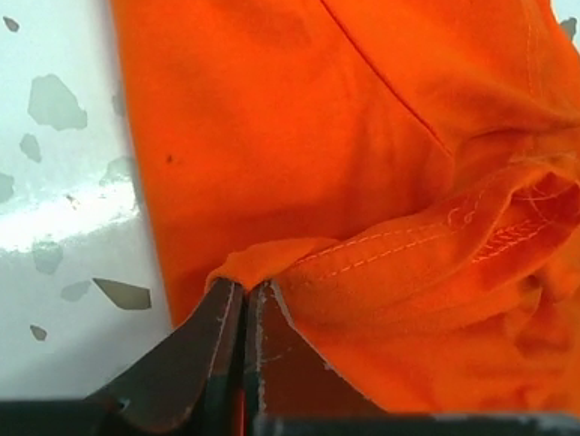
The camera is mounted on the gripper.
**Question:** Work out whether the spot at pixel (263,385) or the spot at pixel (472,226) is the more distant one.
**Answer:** The spot at pixel (472,226).

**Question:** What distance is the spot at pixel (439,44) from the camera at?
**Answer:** Around 8.4 inches.

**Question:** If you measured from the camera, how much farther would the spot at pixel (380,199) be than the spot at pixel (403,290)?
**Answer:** Around 1.5 inches.

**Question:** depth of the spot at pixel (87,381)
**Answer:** Around 6.7 inches.

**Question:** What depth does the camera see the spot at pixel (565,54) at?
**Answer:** Around 9.8 inches.

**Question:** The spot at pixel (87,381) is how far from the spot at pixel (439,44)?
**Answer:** Around 6.5 inches.

